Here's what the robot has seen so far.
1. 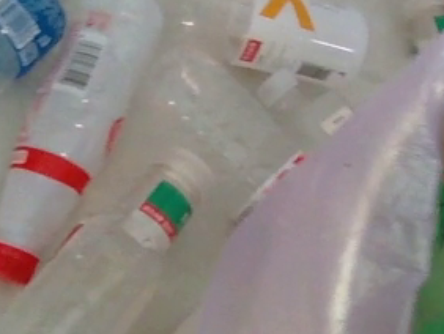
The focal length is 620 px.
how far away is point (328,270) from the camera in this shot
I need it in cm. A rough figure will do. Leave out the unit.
13
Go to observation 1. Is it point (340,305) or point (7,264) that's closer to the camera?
point (340,305)
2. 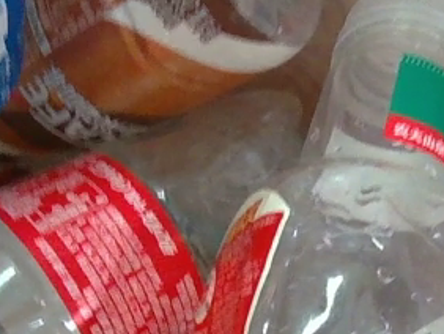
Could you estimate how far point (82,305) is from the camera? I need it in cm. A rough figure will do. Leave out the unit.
13
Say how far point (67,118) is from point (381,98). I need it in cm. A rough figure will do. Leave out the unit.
9
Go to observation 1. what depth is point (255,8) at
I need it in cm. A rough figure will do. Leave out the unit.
46
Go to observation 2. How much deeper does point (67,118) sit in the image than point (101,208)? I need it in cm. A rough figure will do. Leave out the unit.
3
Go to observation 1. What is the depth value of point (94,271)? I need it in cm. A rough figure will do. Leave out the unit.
41
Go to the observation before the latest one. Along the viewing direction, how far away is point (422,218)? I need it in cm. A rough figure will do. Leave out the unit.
13
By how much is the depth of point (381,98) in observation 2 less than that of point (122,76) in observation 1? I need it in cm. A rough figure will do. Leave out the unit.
27
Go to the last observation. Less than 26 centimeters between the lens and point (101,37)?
Yep
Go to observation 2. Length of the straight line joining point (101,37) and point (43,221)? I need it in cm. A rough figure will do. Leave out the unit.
5
